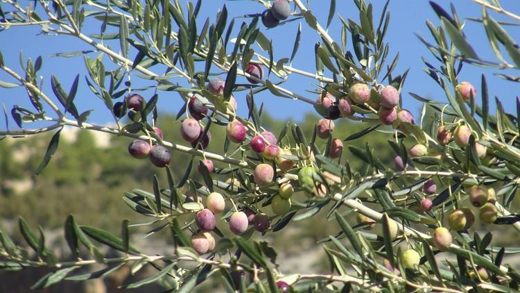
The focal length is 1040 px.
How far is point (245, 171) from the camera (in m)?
0.91
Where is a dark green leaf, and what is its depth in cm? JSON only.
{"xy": [106, 238], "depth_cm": 73.9}
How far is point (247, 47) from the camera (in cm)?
91.2
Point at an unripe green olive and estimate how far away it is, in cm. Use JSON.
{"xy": [307, 179], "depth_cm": 79.1}
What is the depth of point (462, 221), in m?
0.83
